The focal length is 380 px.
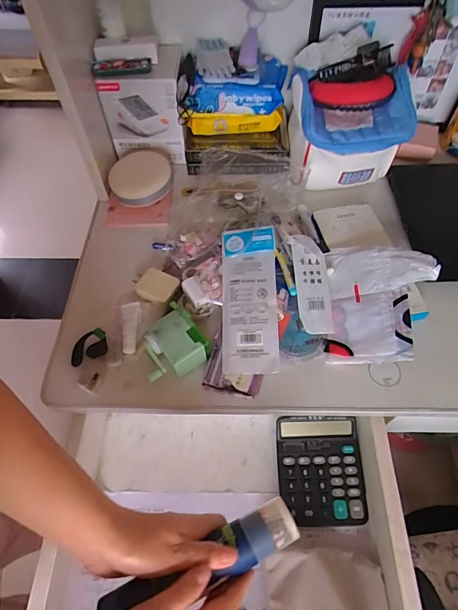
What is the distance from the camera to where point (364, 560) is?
0.484 meters

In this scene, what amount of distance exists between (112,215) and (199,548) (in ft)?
1.728

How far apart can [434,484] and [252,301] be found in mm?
919

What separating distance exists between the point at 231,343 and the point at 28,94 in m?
2.246

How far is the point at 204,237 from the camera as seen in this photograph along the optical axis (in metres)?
0.540

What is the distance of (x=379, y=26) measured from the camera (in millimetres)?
615

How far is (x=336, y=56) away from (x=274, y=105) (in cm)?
11.7

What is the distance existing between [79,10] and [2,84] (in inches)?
76.56

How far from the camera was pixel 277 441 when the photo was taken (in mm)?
559

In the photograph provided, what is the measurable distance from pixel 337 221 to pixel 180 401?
37.2cm

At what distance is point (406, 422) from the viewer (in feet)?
1.897

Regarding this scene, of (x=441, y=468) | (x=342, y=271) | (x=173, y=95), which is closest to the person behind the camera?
(x=342, y=271)

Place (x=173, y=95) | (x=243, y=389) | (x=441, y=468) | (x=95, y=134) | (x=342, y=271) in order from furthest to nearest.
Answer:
(x=441, y=468), (x=95, y=134), (x=173, y=95), (x=342, y=271), (x=243, y=389)

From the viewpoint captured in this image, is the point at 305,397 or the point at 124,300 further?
the point at 124,300

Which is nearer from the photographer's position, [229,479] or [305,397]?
[305,397]

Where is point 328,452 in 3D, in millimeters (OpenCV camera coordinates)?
(143, 211, 550)

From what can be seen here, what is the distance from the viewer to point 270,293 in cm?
50.8

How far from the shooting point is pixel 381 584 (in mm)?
459

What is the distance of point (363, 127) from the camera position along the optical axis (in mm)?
598

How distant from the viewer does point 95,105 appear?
2.128ft

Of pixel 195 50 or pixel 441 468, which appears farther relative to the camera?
pixel 441 468

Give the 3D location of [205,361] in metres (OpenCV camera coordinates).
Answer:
(-0.031, 0.075, 0.506)

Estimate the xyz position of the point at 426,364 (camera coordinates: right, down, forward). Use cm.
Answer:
(26.5, 8.0, 51.5)
